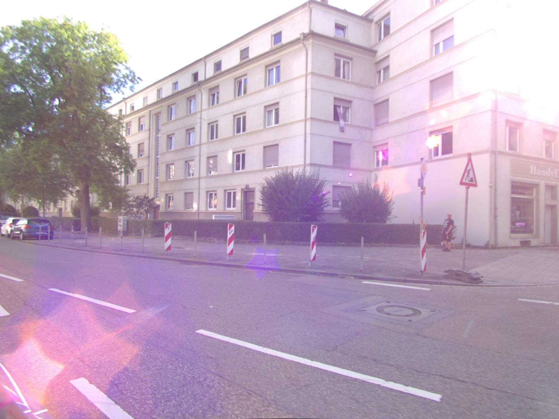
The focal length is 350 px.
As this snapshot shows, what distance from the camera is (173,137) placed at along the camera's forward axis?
36060 millimetres

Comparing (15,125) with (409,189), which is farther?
(15,125)

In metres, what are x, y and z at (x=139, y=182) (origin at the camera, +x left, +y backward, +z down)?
(16.37, -41.36, -3.05)

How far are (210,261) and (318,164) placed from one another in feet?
44.2

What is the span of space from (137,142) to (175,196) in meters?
11.2

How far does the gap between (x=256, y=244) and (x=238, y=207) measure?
35.2ft

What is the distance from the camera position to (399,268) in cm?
985

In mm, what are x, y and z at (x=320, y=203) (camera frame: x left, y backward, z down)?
(-2224, -18834, -339)

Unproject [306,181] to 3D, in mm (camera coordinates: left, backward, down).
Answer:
(-1482, -19331, -1535)

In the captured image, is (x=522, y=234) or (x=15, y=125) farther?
(x=15, y=125)

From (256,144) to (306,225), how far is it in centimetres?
1190

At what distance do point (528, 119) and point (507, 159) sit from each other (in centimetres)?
293

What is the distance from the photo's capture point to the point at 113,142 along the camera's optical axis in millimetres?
28364

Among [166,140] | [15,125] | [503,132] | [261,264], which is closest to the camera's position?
[261,264]

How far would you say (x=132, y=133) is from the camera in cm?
4257

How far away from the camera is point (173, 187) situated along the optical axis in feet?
116

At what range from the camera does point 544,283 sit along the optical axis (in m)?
7.95

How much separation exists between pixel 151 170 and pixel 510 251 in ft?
114

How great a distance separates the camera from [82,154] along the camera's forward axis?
26158 mm

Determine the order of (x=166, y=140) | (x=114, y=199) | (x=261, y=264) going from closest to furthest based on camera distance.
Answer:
1. (x=261, y=264)
2. (x=114, y=199)
3. (x=166, y=140)

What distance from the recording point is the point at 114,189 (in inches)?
1143

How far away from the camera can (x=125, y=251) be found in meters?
14.9

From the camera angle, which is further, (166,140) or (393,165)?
(166,140)
